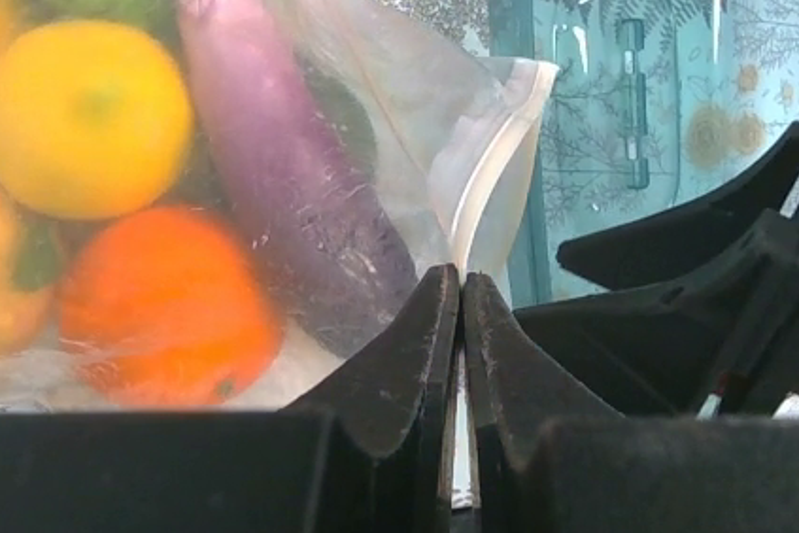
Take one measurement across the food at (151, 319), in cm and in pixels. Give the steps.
Physical size ≈ 6.1 cm
Edges: (75, 356), (251, 273)
Apparent size = √((251 - 75)² + (356 - 273)²) = 195 px
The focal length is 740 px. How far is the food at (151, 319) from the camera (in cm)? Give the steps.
Distance from the camera = focal length × physical size / apparent size = 740 × 6.1 / 195 = 23.1 cm
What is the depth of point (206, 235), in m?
0.242
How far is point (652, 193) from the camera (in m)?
0.482
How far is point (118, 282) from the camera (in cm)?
23.4
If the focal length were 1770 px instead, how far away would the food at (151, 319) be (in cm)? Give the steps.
Distance from the camera = focal length × physical size / apparent size = 1770 × 6.1 / 195 = 55.4 cm
